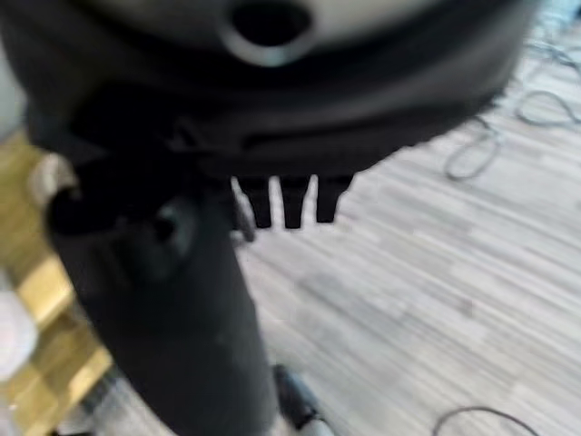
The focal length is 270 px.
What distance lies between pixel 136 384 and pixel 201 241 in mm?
48

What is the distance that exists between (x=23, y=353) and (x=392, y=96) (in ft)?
1.46

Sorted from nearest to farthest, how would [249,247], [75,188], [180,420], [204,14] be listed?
[204,14] < [75,188] < [180,420] < [249,247]

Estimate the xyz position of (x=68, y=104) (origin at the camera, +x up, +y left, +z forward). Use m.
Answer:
(0.022, 0.040, 0.050)

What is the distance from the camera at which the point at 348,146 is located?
0.203ft

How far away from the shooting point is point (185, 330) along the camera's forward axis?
0.07m

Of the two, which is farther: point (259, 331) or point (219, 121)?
point (259, 331)

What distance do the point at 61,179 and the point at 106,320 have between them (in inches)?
15.48

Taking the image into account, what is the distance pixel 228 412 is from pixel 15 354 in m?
0.37

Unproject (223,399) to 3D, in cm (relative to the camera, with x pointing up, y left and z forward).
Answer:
(-5.4, 2.1, 8.7)

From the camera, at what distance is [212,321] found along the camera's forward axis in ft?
0.24

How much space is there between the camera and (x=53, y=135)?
56 mm

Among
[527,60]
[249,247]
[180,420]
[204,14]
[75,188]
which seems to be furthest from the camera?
[527,60]

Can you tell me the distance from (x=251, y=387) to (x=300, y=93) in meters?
0.09

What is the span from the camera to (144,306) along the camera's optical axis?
0.210 ft

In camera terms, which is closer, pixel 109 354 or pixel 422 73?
pixel 422 73

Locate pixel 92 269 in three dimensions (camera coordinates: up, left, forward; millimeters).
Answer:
(-9, 42, 58)

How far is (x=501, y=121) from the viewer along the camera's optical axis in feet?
2.27

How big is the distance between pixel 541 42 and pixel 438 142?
47.6 cm

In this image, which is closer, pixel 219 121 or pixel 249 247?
pixel 219 121

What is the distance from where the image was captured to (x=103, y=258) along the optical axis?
56 mm

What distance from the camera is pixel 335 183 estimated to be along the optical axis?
0.326 ft

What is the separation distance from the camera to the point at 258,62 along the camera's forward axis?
4.6 centimetres
